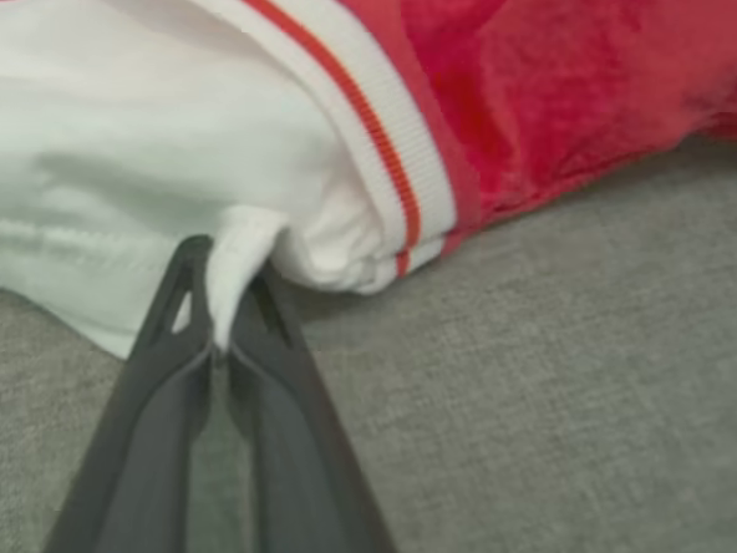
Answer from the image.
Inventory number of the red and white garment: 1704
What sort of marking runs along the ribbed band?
A single orange-red stripe runs along the white ribbed band.
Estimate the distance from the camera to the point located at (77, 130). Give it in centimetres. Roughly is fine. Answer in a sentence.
That's 9 centimeters.
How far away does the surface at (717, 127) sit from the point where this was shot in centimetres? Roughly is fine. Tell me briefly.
Maybe 13 centimeters.
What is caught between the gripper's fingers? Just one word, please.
Fabric
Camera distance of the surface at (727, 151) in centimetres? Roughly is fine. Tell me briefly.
About 15 centimeters.
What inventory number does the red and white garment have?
The red and white garment's inventory number is 1704.
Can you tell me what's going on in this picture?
A dark two-fingered gripper is pinching a fold of white fabric beside a striped band and some red fabric, all lying on a grey surface.
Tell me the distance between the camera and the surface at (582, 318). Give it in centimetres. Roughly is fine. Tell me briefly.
Around 12 centimeters.
